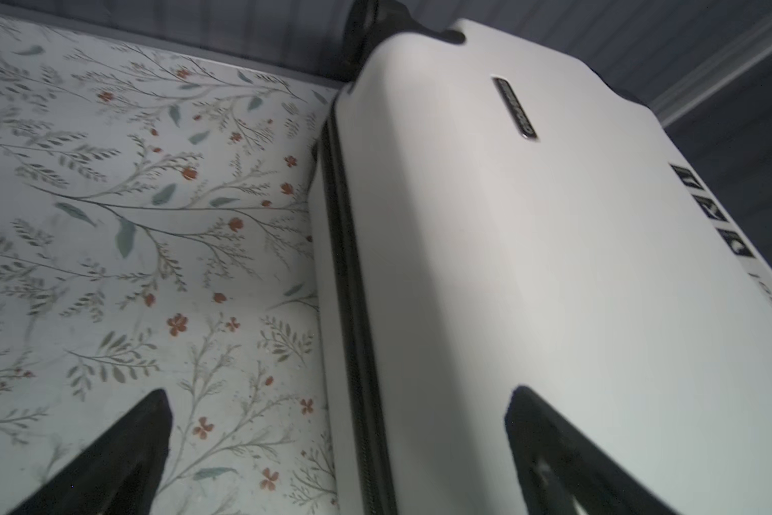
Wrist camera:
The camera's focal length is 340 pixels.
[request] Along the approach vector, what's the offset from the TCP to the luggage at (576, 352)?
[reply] 4.5 cm more.
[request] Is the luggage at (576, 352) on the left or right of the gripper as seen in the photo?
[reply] Right!
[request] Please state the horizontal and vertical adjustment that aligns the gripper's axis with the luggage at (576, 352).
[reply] It's 10.5 cm to the right and 3.0 cm down in the gripper's frame.
